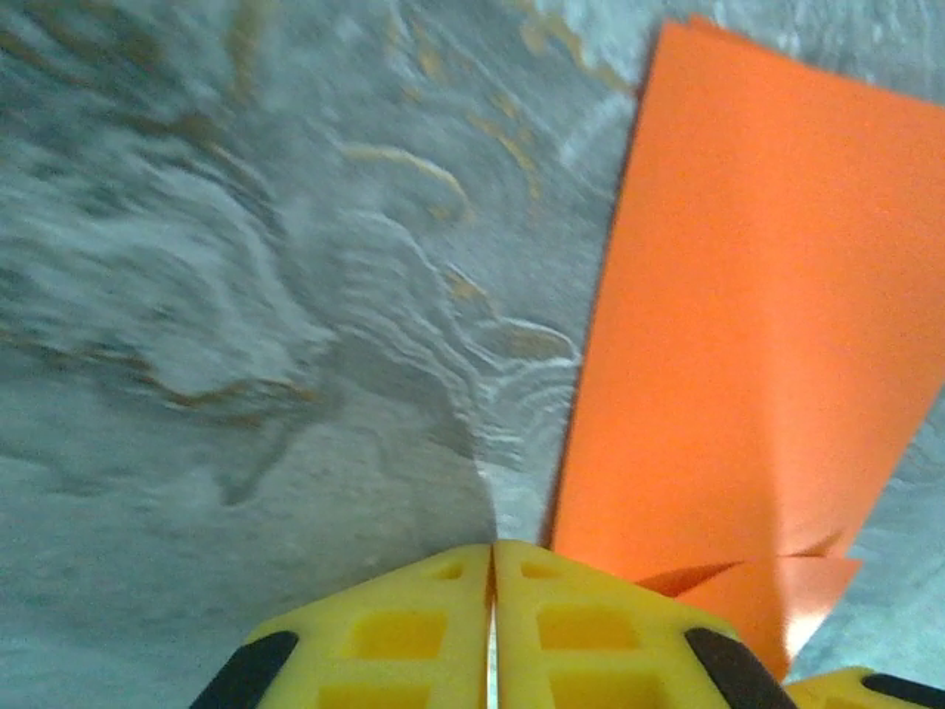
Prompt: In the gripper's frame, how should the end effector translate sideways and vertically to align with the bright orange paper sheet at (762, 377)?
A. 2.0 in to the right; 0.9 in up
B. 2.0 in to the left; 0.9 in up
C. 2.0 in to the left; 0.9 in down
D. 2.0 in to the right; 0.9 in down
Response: A

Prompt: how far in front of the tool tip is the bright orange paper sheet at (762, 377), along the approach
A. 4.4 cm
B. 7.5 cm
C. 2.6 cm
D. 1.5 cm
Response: C

